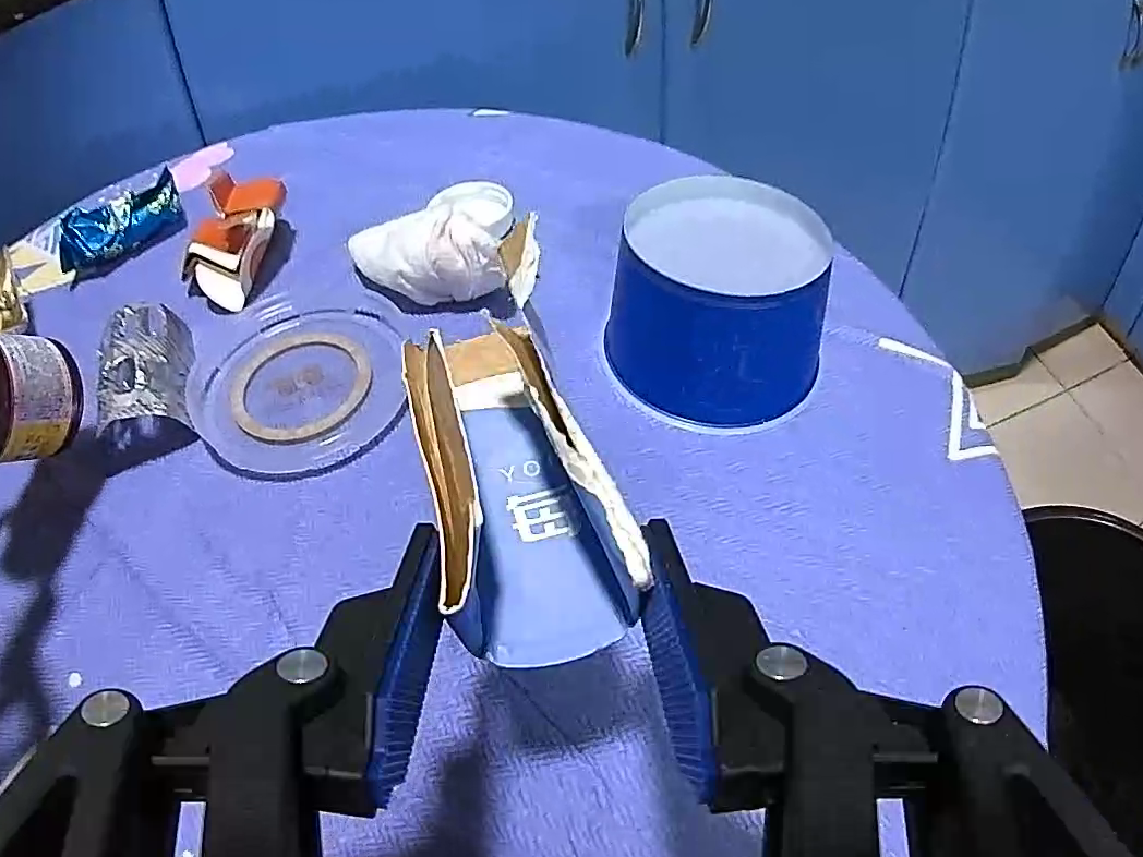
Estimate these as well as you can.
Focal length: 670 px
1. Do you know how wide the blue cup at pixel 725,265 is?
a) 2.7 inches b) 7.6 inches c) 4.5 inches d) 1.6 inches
a
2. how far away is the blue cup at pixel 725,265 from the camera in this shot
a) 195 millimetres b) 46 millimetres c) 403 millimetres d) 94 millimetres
a
